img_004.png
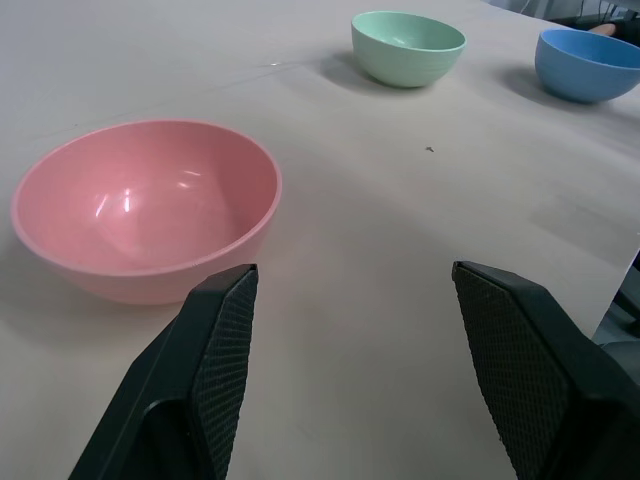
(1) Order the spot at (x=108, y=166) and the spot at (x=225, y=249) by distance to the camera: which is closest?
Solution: the spot at (x=225, y=249)
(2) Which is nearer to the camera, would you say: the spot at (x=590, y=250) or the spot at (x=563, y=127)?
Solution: the spot at (x=590, y=250)
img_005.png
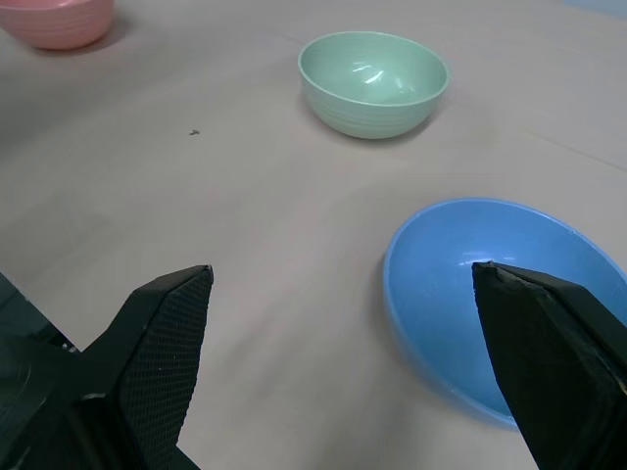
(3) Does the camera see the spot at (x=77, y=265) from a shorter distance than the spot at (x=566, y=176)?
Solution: yes
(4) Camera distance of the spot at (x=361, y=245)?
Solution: 10.7 inches
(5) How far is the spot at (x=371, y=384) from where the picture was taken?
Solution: 8.4 inches
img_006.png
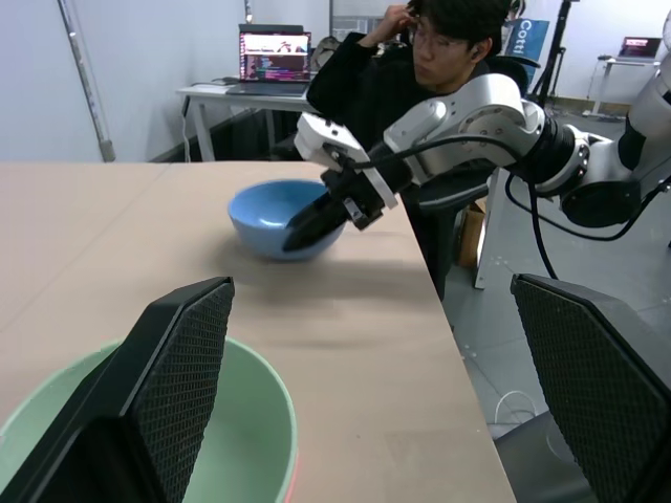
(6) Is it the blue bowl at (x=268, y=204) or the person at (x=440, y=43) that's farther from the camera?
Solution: the person
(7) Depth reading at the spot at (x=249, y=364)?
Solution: 9.3 inches
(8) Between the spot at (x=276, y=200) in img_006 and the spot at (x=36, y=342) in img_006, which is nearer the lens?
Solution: the spot at (x=36, y=342) in img_006
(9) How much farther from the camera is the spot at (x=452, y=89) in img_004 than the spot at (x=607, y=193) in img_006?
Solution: 3.9 inches
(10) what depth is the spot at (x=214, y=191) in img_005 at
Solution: 11.8 inches
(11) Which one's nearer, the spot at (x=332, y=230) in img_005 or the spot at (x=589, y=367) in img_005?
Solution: the spot at (x=589, y=367) in img_005
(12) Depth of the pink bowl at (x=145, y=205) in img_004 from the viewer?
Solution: 9.9 inches
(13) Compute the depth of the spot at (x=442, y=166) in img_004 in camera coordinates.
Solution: 13.3 inches
